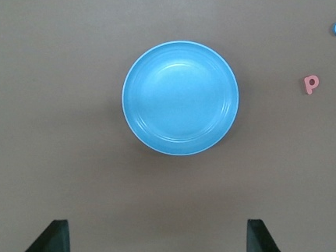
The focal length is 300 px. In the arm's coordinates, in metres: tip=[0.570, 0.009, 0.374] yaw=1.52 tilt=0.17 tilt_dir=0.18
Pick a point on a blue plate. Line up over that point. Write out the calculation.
Blue plate: at (181, 97)
Spot straight below the gripper: (163, 93)
Gap right in the image ≈ 0.030 m
Gap up in the image ≈ -0.008 m
Image right, in the arm's axes = (cos(yaw), sin(yaw)) = (cos(1.52), sin(1.52)) = (0.051, 0.999)
Image up, in the arm's axes = (-sin(yaw), cos(yaw)) = (-0.999, 0.051)
Move = gap right * image right + gap up * image up = 0.030 * (0.051, 0.999) + (-0.008) * (-0.999, 0.051) = (0.010, 0.030) m
New position = tip + move = (0.570, 0.009) + (0.010, 0.030) = (0.580, 0.039) m
Distance to move = sqrt(0.010^2 + 0.030^2) = 0.032 m
Lined up before moving (within 0.02 m)? 0.032 >= 0.02, so no
